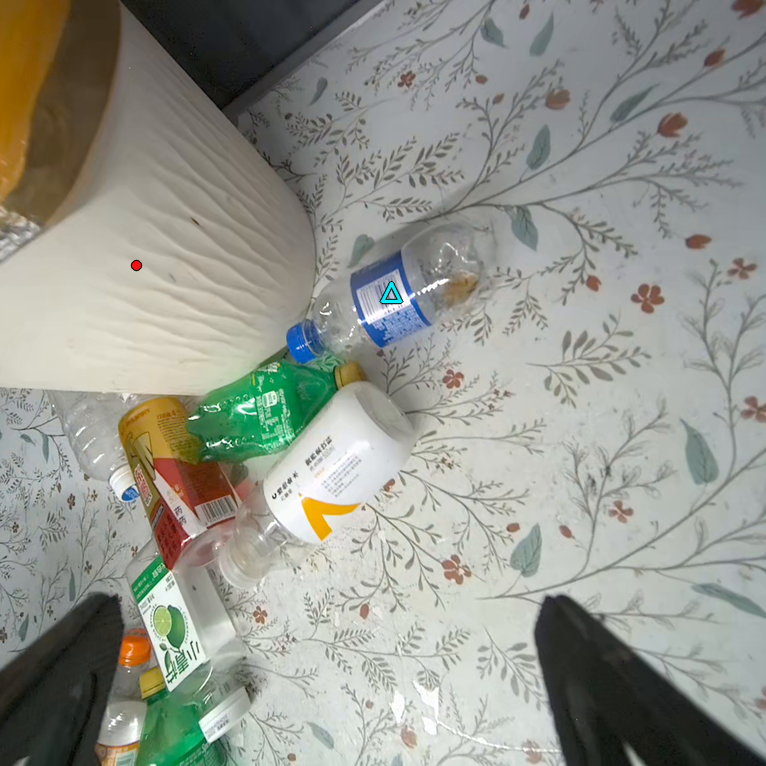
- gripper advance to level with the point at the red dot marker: 172 millimeters
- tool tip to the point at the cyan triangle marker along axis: 221 millimeters
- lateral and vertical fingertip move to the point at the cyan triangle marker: 45 millimeters right, then 2 millimeters up
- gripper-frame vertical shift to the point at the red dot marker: 31 millimeters up
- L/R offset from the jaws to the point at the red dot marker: 102 millimeters left
